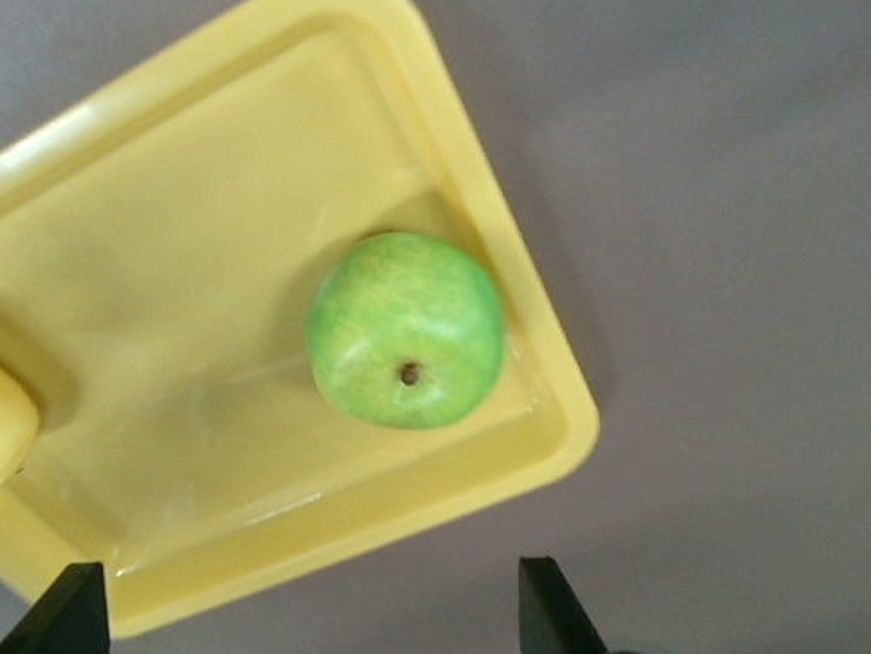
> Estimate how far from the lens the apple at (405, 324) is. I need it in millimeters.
258
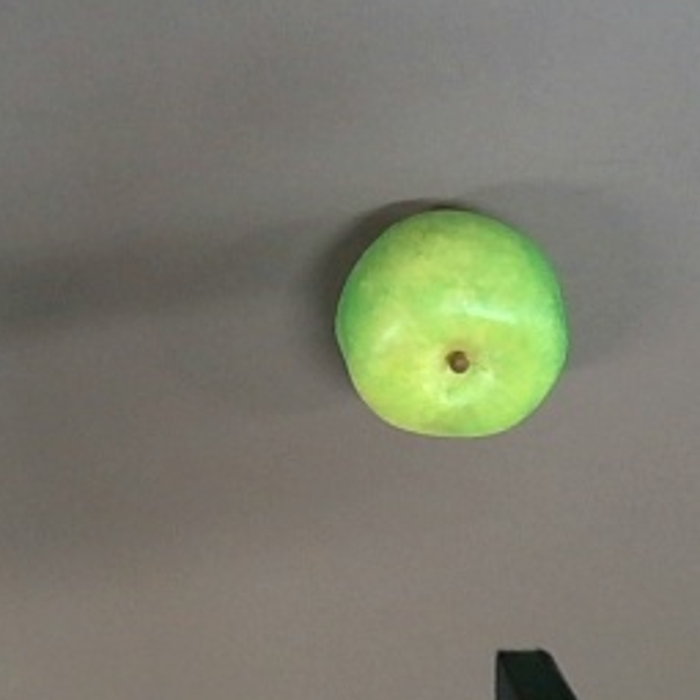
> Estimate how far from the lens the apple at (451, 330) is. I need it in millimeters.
361
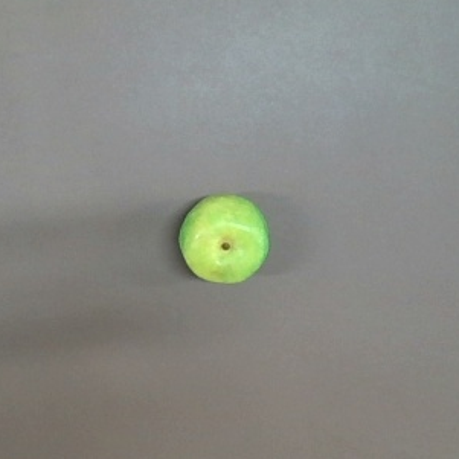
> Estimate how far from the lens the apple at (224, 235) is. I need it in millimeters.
518
